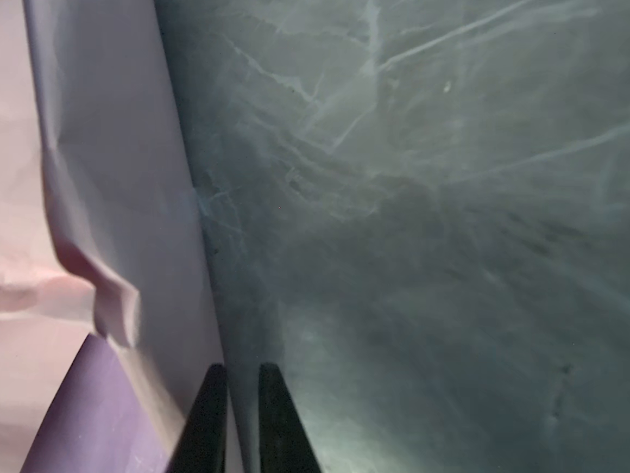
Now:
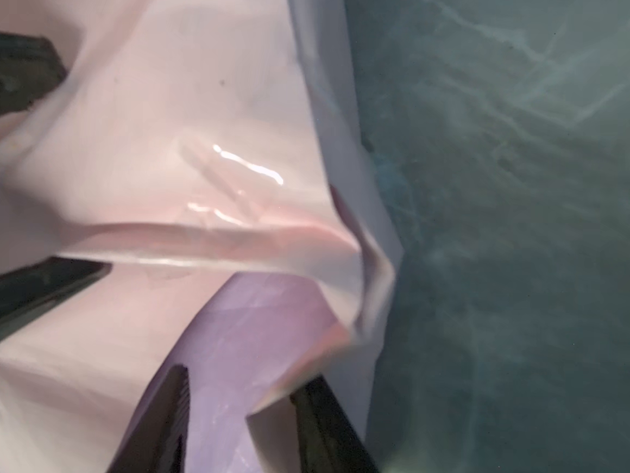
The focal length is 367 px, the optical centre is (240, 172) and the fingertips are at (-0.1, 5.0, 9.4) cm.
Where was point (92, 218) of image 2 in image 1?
out of view
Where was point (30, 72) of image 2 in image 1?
out of view
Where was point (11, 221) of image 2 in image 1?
out of view
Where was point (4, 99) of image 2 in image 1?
out of view
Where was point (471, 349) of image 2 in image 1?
[281, 336]
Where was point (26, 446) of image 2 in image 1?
out of view
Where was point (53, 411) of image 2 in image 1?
out of view
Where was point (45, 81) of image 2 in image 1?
out of view
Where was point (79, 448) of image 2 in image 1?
out of view
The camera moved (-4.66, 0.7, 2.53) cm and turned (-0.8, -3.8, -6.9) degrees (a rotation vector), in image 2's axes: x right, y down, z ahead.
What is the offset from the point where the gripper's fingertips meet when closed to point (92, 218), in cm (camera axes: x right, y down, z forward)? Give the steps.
Same point in image 1: out of view, so can't triangulate
Estimated depth ≈ 7.8 cm
Right of the camera = (x - centre x) · depth / focal length = (92 - 240) · 7.8 / 367 = -3.1 cm
Down from the camera = (y - centre y) · depth / focal length = (218 - 172) · 7.8 / 367 = 1.0 cm
From the fingertips = (right, down, depth) - fingertips = (-3.1, 1.0, 7.8) - (-0.1, 5.0, 9.4) = (-3.0, -4.0, -1.6) cm
Between the fingers? no
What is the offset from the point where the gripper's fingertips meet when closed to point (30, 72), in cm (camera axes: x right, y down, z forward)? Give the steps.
Same point in image 1: out of view, so can't triangulate
Estimated depth ≈ 8.8 cm
Right of the camera = (x - centre x) · depth / focal length = (30 - 240) · 8.8 / 367 = -5.0 cm
Down from the camera = (y - centre y) · depth / focal length = (72 - 172) · 8.8 / 367 = -2.4 cm
From the fingertips = (right, down, depth) - fingertips = (-5.0, -2.4, 8.8) - (-0.1, 5.0, 9.4) = (-4.9, -7.4, -0.6) cm
Between the fingers? no
